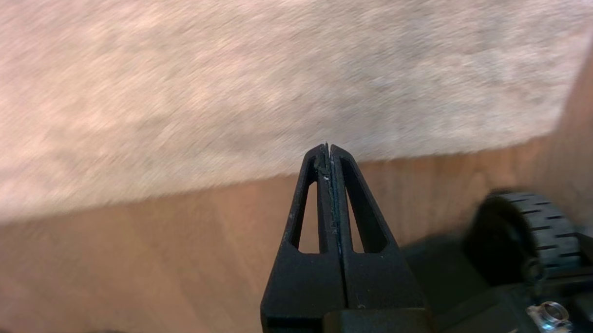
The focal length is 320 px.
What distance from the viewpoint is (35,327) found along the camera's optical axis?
67.2 cm

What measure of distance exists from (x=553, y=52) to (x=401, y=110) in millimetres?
173

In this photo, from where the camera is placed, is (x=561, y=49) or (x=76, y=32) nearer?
(x=76, y=32)

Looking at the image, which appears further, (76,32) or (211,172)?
(211,172)

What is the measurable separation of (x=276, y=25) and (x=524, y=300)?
0.40 m

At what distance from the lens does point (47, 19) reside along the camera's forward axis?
314 millimetres

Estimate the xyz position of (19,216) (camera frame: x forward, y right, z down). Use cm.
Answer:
(47.5, -41.7, 7.5)

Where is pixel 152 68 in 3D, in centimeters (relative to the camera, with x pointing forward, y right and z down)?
(34.9, -15.8, -10.7)

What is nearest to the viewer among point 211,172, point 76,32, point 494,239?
point 76,32

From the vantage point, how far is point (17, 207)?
18.19 inches

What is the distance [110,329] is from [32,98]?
1.762 ft

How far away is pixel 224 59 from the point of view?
0.35 metres

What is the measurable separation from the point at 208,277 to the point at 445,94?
1.636ft

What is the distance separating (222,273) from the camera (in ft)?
1.91

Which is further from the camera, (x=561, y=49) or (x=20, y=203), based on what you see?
(x=20, y=203)

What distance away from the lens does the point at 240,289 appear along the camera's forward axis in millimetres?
612

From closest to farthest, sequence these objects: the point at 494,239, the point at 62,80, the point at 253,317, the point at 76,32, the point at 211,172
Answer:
the point at 76,32 → the point at 62,80 → the point at 211,172 → the point at 494,239 → the point at 253,317

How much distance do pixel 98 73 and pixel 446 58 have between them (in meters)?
0.39

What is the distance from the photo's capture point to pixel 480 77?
0.36 metres

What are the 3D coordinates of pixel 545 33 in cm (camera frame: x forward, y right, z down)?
(34.0, 26.9, -14.4)

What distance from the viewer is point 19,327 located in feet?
2.19

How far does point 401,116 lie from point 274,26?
0.19 m

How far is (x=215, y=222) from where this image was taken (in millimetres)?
505
